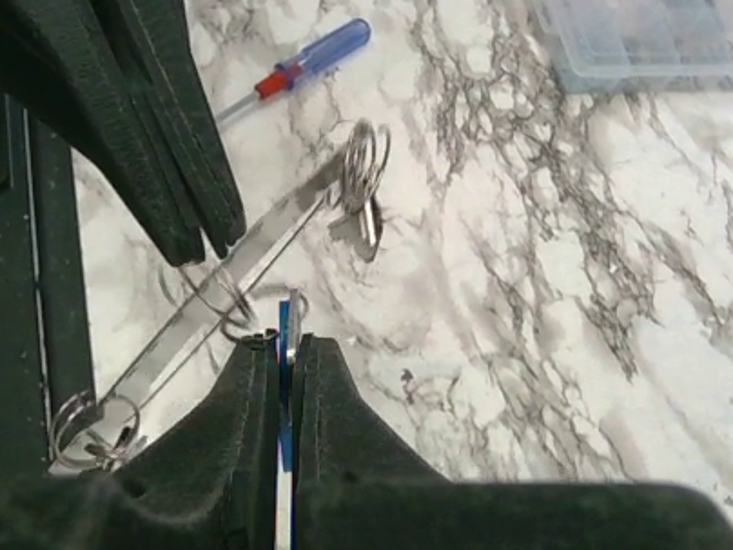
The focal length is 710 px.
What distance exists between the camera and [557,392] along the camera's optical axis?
52.2 cm

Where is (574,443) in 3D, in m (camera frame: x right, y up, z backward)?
(0.145, -0.118, -0.509)

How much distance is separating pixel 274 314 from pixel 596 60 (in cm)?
34.7

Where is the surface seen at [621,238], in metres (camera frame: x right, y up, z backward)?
(0.206, 0.030, -0.587)

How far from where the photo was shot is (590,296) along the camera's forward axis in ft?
1.837

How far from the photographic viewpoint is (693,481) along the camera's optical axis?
1.697ft

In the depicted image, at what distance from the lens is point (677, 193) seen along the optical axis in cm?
61.9

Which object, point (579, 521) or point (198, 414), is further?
point (198, 414)

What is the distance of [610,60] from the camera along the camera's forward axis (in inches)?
23.98

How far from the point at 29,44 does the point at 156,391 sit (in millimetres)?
377

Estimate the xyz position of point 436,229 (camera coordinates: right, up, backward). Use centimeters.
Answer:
(5.3, 3.5, -55.6)

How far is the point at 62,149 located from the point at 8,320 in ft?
0.454

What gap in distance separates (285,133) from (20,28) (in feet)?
1.497

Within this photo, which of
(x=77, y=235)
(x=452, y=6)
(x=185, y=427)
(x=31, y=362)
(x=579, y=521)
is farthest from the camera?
(x=452, y=6)

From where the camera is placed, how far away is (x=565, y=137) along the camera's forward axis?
0.617m

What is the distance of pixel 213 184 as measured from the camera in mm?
128

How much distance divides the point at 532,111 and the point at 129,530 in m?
0.626

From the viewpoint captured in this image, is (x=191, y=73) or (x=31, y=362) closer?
(x=191, y=73)

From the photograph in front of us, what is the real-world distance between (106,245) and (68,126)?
37.8 cm

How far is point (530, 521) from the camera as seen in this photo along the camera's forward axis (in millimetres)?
34

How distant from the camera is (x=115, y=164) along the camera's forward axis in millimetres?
120

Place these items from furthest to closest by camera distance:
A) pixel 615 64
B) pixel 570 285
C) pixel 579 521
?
1. pixel 615 64
2. pixel 570 285
3. pixel 579 521

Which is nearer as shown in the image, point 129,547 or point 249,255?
point 129,547
